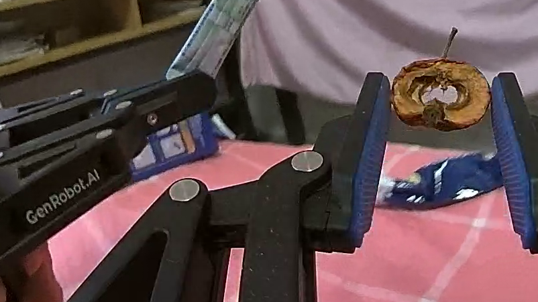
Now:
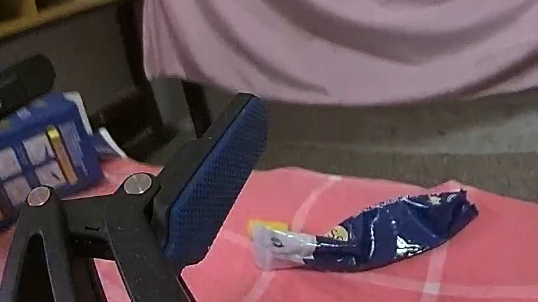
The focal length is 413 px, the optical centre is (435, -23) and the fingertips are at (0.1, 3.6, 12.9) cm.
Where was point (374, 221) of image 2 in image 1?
[441, 170]
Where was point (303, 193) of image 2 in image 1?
[390, 155]
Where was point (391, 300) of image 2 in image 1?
[446, 230]
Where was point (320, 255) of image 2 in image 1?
[396, 194]
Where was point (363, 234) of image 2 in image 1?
[430, 178]
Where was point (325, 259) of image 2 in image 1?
[399, 198]
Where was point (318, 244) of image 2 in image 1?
[395, 185]
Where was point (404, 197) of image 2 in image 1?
[468, 154]
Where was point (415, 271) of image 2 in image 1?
[468, 210]
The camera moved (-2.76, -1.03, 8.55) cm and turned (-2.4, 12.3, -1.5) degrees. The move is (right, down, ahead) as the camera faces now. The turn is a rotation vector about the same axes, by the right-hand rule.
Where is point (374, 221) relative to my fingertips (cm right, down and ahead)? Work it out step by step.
Match in image 1: (441, 170)
Lens distortion: too large to triangulate
Depth by eye ~ 22.6 cm
Right of the camera ~ -3.8 cm
Down from the camera ~ 15.4 cm
Offset = (right, down, depth) - fingertips = (-3.8, 15.4, 22.6) - (0.1, 3.6, 12.9) = (-3.9, 11.8, 9.7) cm
Between the fingers? no
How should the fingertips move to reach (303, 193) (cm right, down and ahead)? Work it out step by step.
Match in image 1: (390, 155)
Lens distortion: too large to triangulate
Depth by eye ~ 28.0 cm
Right of the camera ~ -10.3 cm
Down from the camera ~ 17.0 cm
Offset = (right, down, depth) - fingertips = (-10.3, 17.0, 28.0) - (0.1, 3.6, 12.9) = (-10.4, 13.4, 15.1) cm
Between the fingers? no
